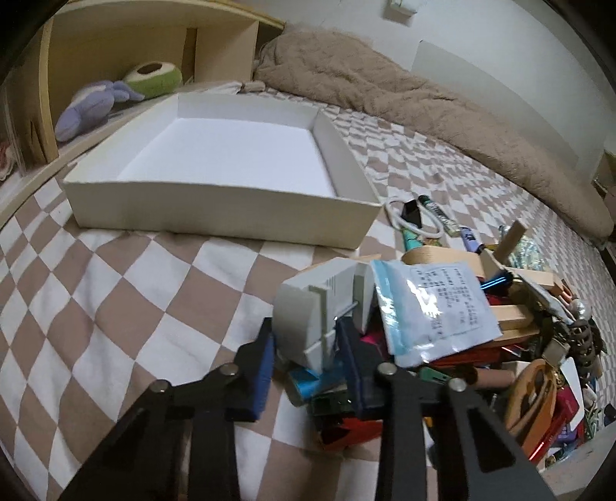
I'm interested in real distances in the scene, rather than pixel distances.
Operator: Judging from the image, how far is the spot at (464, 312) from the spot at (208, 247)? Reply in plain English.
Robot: Straight-line distance, the spot at (464, 312) to the spot at (208, 247): 0.183 m.
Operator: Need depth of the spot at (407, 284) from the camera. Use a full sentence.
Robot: In camera coordinates, the spot at (407, 284) has a depth of 0.134 m.
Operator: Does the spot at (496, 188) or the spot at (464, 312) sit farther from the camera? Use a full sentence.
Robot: Of the two, the spot at (496, 188) and the spot at (464, 312), the farther is the spot at (496, 188).
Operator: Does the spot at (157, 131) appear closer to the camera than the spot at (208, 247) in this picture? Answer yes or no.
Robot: no
